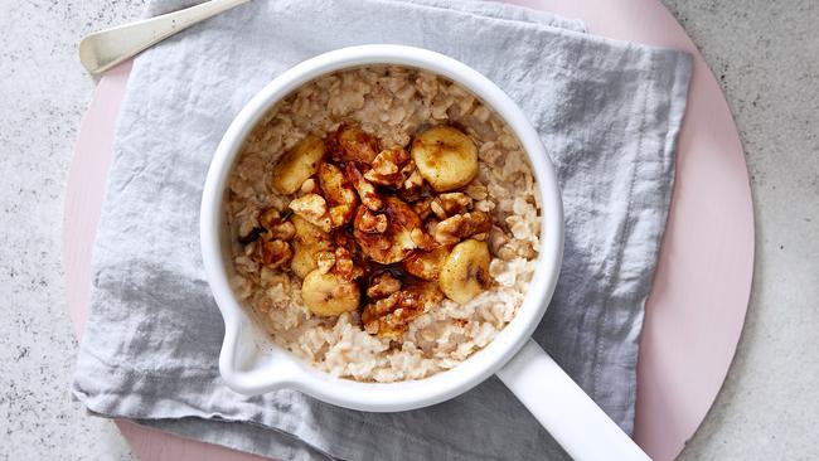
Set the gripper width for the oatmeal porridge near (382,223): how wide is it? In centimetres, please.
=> 14.0
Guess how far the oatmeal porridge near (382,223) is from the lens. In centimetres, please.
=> 59.7
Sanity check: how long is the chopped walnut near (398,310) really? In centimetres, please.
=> 3.6
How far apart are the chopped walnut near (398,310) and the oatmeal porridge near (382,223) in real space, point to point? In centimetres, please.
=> 3.8
